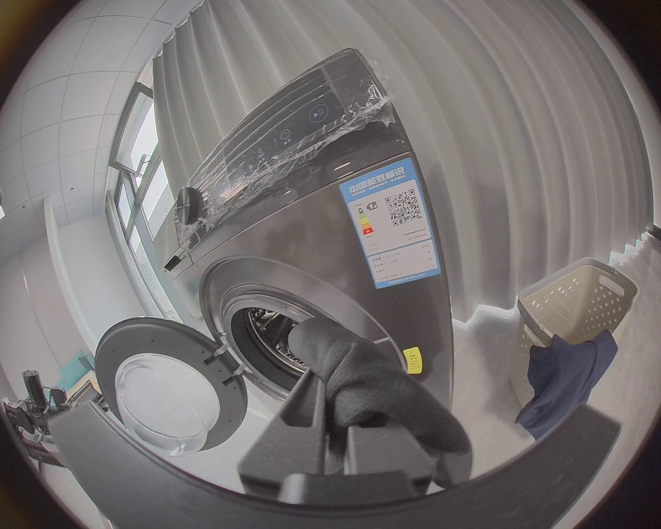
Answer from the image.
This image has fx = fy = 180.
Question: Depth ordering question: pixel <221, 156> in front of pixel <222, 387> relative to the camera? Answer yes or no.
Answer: yes

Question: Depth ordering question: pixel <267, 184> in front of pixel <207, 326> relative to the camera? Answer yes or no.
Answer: yes

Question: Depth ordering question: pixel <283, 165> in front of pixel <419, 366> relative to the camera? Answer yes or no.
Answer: yes

